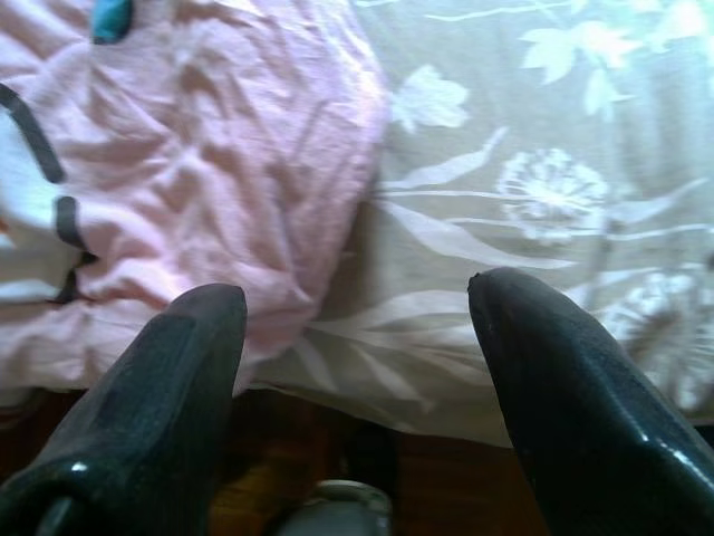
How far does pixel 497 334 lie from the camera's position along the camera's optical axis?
0.090 m

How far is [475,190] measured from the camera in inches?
10.10

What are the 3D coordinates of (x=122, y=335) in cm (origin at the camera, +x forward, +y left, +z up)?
(23.0, 12.0, -3.7)

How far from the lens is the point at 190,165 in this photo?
8.54 inches

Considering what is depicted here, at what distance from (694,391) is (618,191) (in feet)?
0.392

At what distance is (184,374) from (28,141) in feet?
0.818

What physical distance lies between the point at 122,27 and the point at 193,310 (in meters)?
0.232

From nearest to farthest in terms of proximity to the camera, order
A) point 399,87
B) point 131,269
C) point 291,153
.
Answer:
1. point 291,153
2. point 131,269
3. point 399,87

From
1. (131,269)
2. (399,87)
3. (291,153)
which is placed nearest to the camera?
(291,153)

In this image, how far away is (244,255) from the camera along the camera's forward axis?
0.197m

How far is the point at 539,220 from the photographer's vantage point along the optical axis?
25.0cm

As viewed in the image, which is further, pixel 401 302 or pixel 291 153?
pixel 401 302

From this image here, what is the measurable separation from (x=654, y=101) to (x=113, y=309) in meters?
0.323

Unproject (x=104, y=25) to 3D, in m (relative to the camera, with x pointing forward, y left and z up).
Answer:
(0.241, 0.136, 0.131)

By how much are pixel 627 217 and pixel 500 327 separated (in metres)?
0.204

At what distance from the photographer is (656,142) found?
248 mm

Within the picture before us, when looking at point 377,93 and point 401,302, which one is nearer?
point 377,93

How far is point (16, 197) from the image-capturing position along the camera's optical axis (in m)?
0.236

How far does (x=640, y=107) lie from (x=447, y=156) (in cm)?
11.3

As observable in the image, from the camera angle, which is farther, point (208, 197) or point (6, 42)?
point (6, 42)

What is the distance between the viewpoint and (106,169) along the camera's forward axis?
24.3 cm

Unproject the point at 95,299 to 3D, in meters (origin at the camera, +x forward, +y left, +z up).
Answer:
(0.245, 0.143, -0.020)

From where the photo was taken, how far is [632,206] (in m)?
0.245
